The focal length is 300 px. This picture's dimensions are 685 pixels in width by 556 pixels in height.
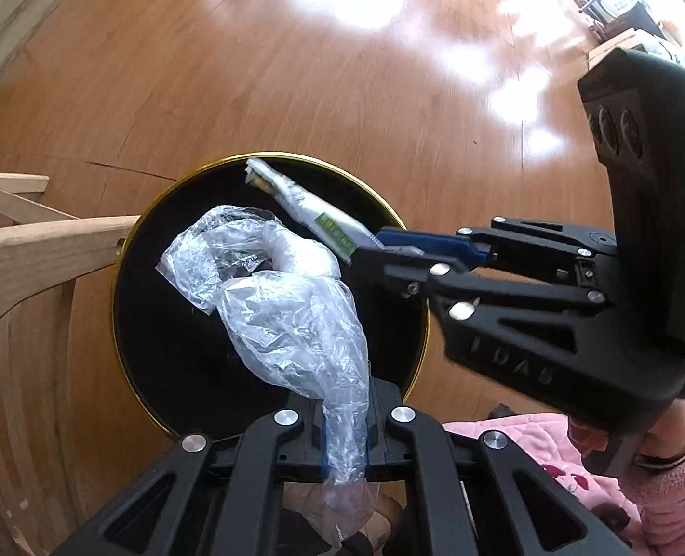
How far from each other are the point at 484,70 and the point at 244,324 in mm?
954

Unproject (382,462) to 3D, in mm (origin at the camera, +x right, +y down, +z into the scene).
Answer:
(10, 45, 62)

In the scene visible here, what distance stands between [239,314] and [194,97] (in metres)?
0.59

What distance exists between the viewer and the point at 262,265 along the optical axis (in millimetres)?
123

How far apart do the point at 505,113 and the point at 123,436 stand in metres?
1.21

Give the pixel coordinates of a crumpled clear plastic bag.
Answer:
(286,305)

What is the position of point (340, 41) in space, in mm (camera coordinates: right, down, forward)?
(-4, -566, 541)

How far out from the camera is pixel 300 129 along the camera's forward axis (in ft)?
1.71

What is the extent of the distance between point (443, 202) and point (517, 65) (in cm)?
69.9

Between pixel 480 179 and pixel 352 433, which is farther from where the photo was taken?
pixel 480 179

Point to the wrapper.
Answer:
(304,210)

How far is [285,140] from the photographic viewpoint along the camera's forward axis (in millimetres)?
515

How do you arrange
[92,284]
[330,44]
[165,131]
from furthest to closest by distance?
[330,44] > [165,131] > [92,284]

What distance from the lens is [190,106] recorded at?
464 mm

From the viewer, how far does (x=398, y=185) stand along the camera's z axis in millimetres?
566

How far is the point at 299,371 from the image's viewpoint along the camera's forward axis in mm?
88

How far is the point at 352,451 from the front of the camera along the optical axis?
0.08m

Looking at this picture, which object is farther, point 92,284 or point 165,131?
point 165,131

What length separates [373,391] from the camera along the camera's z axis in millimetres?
91
